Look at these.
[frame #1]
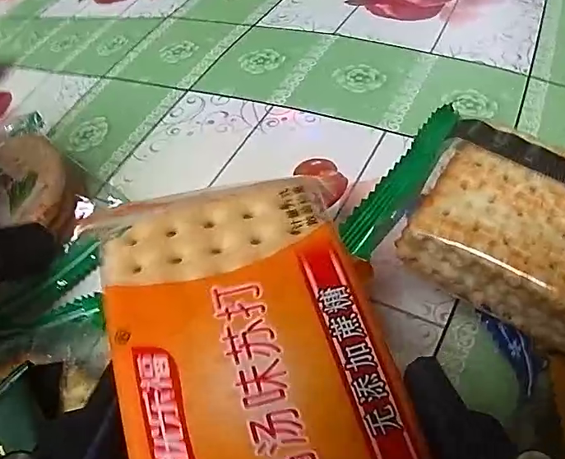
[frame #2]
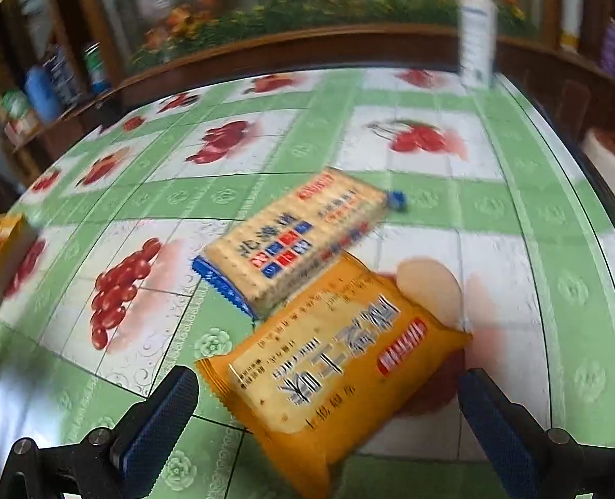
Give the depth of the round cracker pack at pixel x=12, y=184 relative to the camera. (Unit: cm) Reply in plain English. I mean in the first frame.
The round cracker pack at pixel x=12, y=184 lies at roughly 18.0 cm from the camera.
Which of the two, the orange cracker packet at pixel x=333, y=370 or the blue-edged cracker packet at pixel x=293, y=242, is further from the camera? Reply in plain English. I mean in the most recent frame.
Between the orange cracker packet at pixel x=333, y=370 and the blue-edged cracker packet at pixel x=293, y=242, the one lying at greater depth is the blue-edged cracker packet.
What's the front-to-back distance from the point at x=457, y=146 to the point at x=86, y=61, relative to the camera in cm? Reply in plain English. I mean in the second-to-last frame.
Taking the point at x=457, y=146 as the reference, the point at x=86, y=61 is farther away by 14.3 cm.
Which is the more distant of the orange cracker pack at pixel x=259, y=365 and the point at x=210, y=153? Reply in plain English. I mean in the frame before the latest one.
Of the orange cracker pack at pixel x=259, y=365 and the point at x=210, y=153, the more remote from the camera is the point at x=210, y=153.
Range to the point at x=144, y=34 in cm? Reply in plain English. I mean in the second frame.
The camera sees the point at x=144, y=34 at a depth of 102.8 cm.
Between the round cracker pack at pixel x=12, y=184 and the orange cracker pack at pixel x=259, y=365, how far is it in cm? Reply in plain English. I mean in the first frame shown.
Taking depth into account, the orange cracker pack at pixel x=259, y=365 and the round cracker pack at pixel x=12, y=184 are 14.1 cm apart.
